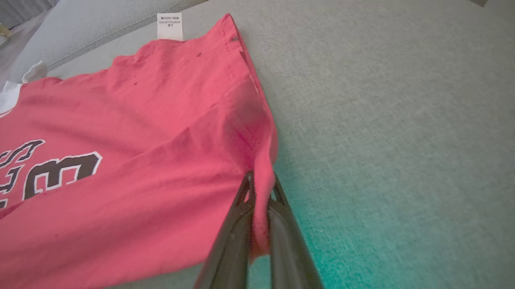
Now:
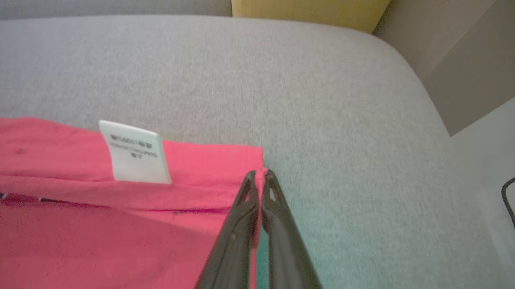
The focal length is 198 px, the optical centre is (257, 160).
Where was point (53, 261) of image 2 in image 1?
[132, 176]
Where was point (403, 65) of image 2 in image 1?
out of view
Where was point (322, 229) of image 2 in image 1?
[369, 75]
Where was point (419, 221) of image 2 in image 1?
[463, 43]
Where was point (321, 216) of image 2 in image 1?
[364, 67]
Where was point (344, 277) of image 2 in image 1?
[413, 101]
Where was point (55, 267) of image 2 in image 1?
[135, 179]
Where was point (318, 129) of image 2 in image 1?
[326, 17]
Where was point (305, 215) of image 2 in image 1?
[348, 71]
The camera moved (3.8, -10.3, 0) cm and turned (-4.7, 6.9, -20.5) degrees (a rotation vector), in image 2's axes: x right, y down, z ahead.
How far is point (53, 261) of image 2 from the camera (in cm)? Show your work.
Match in image 1: (132, 176)
Lens distortion: too large to triangulate
Estimated depth ≈ 12.7 cm
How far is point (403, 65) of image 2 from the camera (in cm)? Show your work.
Match in image 1: out of view, so can't triangulate
Estimated depth ≈ 28.7 cm
